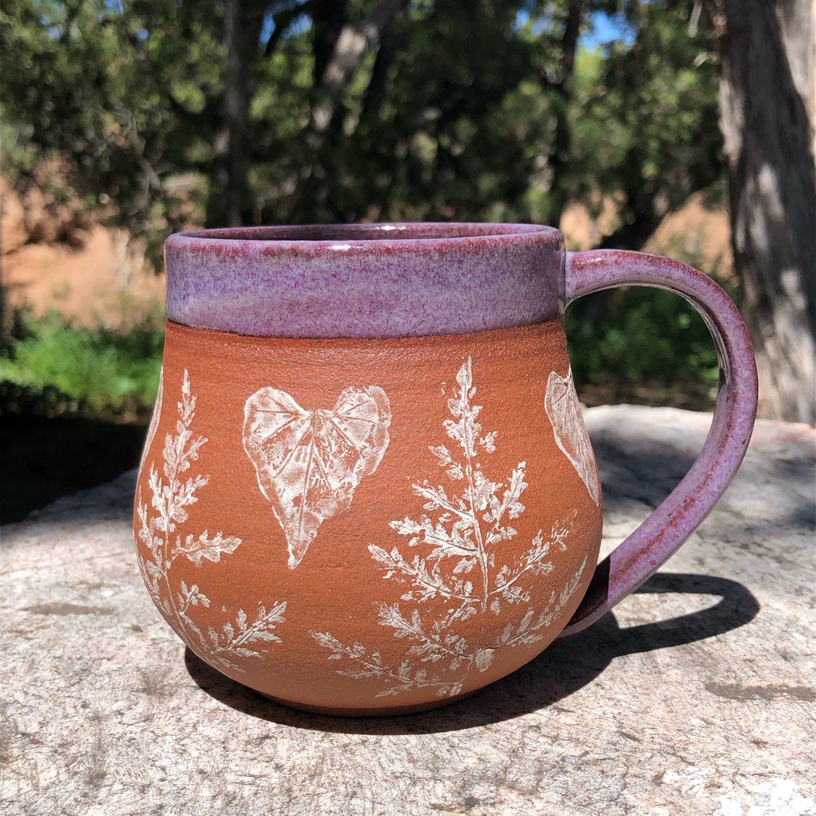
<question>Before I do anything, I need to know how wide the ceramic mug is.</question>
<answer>12.4 cm</answer>
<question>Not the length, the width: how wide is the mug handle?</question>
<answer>4.8 cm</answer>
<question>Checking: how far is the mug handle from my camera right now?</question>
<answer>31.6 cm</answer>
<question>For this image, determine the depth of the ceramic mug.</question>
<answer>27.6 cm</answer>
